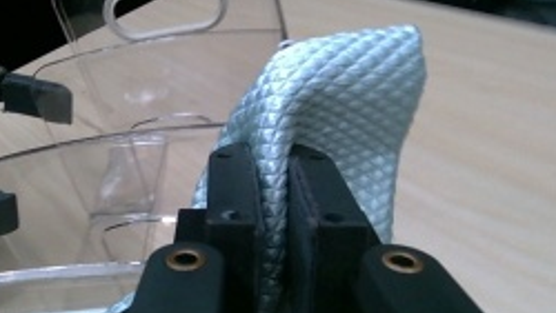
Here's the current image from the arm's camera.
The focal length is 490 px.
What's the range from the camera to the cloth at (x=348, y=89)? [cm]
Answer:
~10.3 centimetres
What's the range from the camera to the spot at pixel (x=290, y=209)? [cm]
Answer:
~9.2 centimetres
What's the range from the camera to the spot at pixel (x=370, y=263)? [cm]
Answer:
~7.0 centimetres
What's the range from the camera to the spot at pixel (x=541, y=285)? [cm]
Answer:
~27.0 centimetres
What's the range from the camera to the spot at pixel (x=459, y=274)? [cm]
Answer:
~27.8 centimetres
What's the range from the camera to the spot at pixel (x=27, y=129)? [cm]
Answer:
~42.3 centimetres
